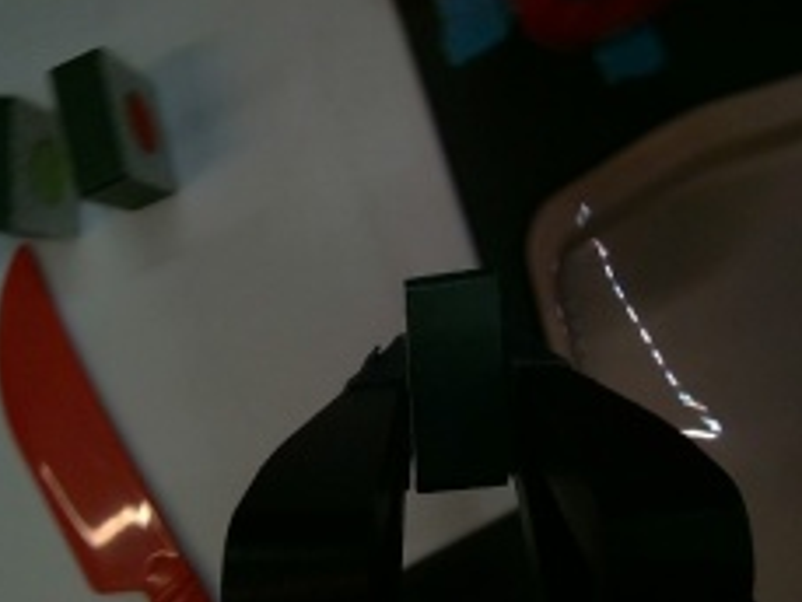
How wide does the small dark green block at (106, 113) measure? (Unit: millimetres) 35
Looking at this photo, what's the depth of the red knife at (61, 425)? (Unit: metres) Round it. 0.23
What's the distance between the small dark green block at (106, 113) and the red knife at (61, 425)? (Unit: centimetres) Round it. 10
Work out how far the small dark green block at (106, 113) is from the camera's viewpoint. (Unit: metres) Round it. 0.20
